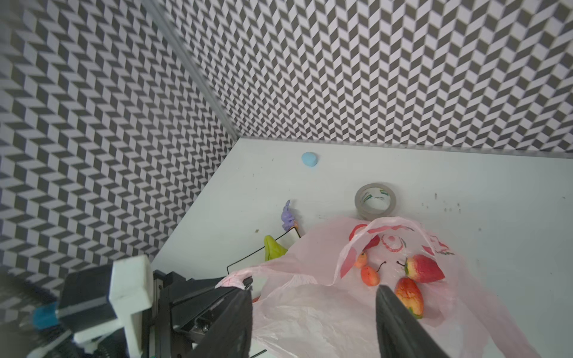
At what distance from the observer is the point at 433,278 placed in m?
0.368

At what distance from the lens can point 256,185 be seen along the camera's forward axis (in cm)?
69.8

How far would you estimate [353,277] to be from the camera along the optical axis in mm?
447

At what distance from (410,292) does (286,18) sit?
2.084ft

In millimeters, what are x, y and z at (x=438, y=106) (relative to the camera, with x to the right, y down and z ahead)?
(362, -193, 524)

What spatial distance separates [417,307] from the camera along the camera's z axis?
0.366 m

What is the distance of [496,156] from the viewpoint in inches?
21.08

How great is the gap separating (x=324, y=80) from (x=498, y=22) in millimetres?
365

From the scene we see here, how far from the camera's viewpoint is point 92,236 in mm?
557

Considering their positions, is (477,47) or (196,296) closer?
(196,296)

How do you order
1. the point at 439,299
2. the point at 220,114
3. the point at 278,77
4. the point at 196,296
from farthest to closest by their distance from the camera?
the point at 220,114, the point at 278,77, the point at 439,299, the point at 196,296

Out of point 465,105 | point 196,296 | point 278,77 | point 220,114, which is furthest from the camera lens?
point 220,114

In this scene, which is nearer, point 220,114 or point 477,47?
point 477,47

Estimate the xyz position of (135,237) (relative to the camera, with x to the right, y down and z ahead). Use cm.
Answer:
(-53.8, 16.4, 65.1)

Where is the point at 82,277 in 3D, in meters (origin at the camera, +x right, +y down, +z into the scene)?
(-0.157, 0.063, 0.144)

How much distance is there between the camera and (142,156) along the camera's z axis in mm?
642

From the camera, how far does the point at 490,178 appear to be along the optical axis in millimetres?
507

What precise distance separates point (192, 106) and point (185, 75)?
10.3 centimetres

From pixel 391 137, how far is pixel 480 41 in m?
0.284

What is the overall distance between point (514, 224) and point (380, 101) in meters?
0.412

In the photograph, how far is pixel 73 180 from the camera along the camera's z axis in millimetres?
510

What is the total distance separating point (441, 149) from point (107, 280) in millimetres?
760

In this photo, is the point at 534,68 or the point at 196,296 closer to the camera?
the point at 196,296
